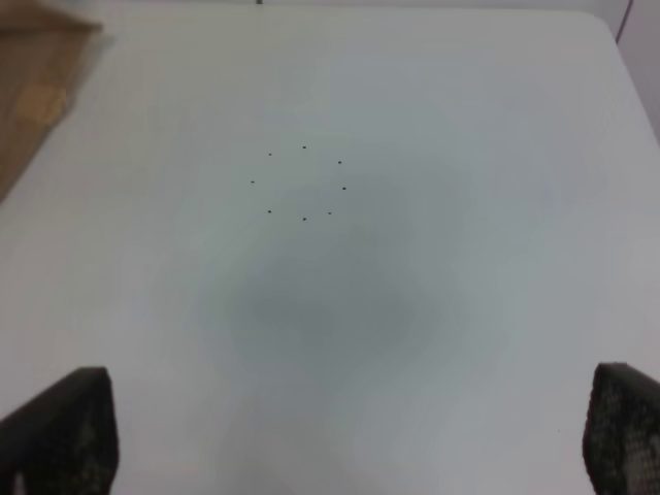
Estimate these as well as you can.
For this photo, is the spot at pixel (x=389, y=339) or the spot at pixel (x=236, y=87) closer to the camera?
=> The spot at pixel (x=389, y=339)
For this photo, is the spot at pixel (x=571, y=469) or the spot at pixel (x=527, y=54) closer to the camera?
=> The spot at pixel (x=571, y=469)
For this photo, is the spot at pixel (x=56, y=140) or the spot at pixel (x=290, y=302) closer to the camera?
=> The spot at pixel (x=290, y=302)
